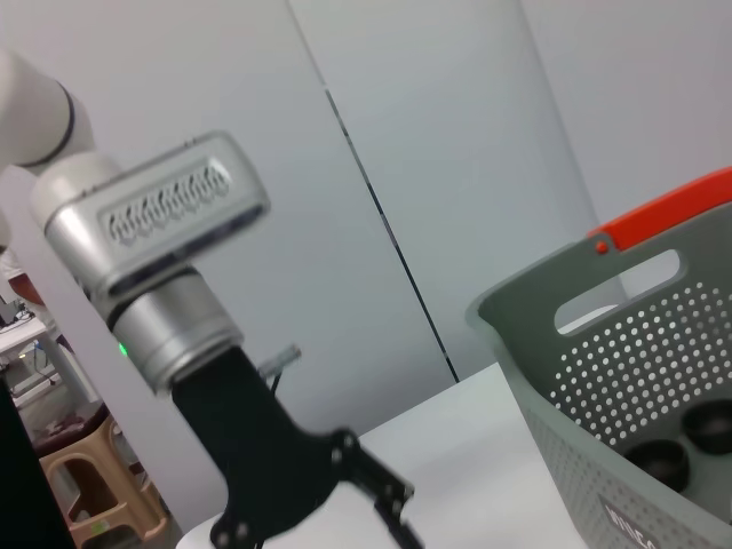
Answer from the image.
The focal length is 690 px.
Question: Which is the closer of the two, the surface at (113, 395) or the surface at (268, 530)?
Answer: Going with the surface at (268, 530).

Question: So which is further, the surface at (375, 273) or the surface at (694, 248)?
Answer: Farther: the surface at (375, 273)

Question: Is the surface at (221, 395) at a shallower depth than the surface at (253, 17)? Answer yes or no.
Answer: Yes.

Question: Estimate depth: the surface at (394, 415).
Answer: That's 0.87 m.

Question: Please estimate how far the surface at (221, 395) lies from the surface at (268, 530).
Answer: Around 0.08 m, point to point.

